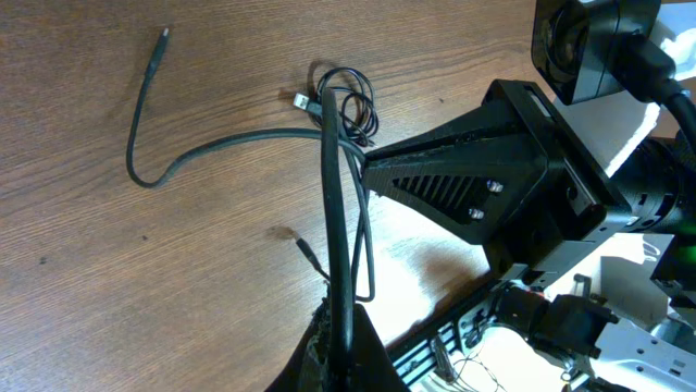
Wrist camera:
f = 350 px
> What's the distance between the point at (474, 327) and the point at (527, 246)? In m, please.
approx. 0.385 m
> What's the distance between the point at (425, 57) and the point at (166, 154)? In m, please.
approx. 0.301 m
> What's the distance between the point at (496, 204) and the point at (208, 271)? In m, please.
approx. 0.267 m
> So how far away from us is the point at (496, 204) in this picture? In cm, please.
approx. 17.5 cm
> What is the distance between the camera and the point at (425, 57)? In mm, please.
approx. 416 mm
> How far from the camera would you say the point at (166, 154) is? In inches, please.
approx. 11.7 in
